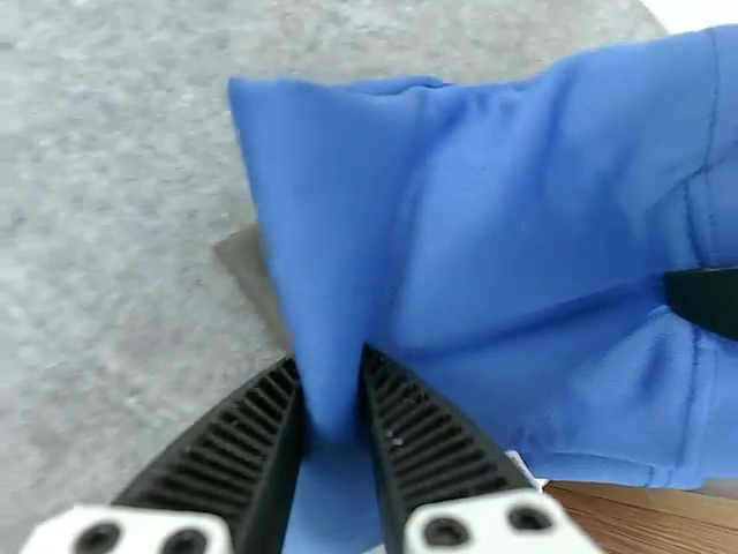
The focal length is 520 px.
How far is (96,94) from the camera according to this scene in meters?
0.256

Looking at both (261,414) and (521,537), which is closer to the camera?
(521,537)

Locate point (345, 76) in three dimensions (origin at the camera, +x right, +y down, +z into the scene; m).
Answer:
(-0.006, -0.111, 0.299)

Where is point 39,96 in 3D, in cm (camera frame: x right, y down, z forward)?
(-14.9, -8.3, 24.8)

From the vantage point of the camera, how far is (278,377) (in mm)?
120

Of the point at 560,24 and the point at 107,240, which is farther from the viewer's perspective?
the point at 560,24

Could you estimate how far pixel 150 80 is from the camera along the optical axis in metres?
0.266

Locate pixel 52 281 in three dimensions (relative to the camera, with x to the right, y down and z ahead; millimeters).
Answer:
(-132, 4, 229)

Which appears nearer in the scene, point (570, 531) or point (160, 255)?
point (570, 531)

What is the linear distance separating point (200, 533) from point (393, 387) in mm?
53

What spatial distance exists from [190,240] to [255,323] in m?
0.050

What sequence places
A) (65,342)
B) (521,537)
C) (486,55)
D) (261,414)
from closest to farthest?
1. (521,537)
2. (261,414)
3. (65,342)
4. (486,55)

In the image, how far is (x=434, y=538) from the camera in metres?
0.073

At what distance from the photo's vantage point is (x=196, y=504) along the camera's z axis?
8.0cm

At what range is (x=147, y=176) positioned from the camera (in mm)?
252

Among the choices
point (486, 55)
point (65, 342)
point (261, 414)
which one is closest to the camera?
point (261, 414)

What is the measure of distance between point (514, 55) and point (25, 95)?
10.89 inches

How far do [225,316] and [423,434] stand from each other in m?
0.165

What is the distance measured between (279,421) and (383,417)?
0.021 m

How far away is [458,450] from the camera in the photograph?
9.3 cm

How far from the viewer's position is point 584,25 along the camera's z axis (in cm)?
35.8

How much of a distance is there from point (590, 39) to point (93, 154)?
0.319m

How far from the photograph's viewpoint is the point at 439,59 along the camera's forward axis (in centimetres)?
32.1
